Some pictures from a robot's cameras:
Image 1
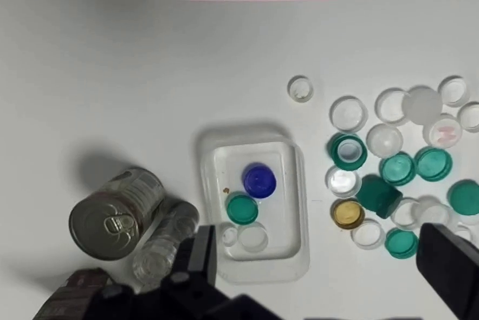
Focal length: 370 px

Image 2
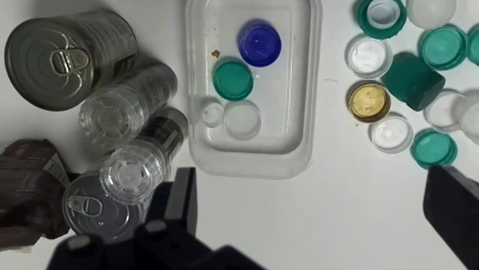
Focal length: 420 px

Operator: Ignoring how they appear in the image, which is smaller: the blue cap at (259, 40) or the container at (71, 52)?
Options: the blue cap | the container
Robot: the blue cap
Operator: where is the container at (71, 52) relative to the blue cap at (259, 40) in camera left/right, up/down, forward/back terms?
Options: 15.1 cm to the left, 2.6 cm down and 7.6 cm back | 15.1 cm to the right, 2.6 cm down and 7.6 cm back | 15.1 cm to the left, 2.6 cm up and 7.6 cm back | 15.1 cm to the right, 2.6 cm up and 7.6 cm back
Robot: 15.1 cm to the left, 2.6 cm down and 7.6 cm back
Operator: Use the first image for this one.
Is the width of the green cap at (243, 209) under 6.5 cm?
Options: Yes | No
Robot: Yes
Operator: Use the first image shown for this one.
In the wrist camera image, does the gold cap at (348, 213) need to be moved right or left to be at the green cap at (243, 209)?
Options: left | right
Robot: left
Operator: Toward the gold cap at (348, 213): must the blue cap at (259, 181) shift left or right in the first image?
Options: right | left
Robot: right
